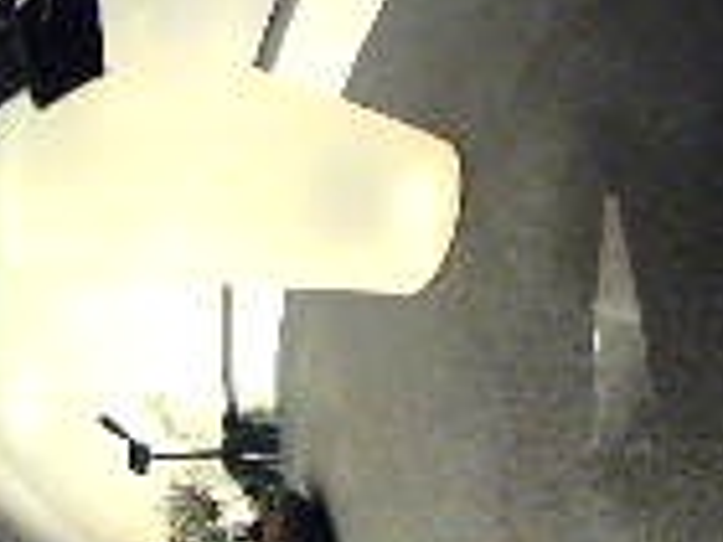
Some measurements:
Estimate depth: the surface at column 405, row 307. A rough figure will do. 0.20 m
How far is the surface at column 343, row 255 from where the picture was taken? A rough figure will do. 0.15 m
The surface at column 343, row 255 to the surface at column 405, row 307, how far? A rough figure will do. 0.07 m
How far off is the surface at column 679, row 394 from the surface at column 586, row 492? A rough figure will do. 0.04 m
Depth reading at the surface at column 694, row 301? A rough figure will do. 0.05 m
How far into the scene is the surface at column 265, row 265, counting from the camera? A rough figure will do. 0.14 m
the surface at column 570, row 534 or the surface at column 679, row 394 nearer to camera the surface at column 679, row 394
